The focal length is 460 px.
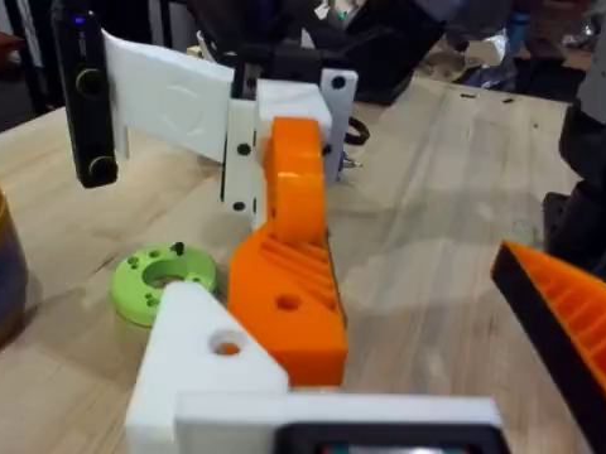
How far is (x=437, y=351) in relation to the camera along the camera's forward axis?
0.36 metres

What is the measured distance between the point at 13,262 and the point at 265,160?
233mm

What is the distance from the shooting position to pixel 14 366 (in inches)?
12.65

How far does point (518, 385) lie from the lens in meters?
0.34

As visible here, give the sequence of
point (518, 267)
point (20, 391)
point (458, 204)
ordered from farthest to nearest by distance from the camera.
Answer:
1. point (458, 204)
2. point (20, 391)
3. point (518, 267)

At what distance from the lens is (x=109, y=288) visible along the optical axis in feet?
1.29

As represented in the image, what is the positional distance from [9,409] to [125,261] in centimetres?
13.9

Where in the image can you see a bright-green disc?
[164, 274]

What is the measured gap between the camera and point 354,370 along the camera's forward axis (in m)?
0.34

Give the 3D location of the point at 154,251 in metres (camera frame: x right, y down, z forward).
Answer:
(-0.132, 0.022, 0.405)

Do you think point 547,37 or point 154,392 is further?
point 547,37

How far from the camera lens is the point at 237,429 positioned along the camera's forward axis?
0.323 feet

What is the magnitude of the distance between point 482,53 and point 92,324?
140.3 centimetres

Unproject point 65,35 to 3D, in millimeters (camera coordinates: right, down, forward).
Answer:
(-143, -115, 271)

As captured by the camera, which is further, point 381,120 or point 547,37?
point 547,37

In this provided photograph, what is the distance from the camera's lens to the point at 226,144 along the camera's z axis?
262 mm

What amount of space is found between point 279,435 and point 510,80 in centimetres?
151.6

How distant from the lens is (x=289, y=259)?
0.17 meters
